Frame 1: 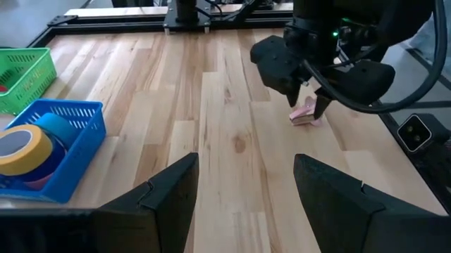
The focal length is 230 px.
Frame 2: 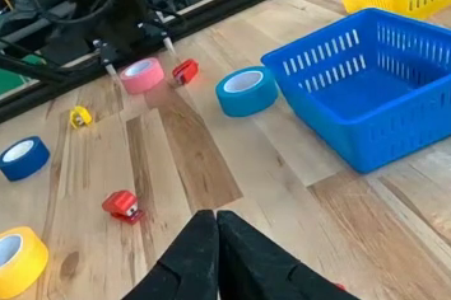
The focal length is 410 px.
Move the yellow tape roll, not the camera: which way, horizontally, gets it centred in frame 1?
right
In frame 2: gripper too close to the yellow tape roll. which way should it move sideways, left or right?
right
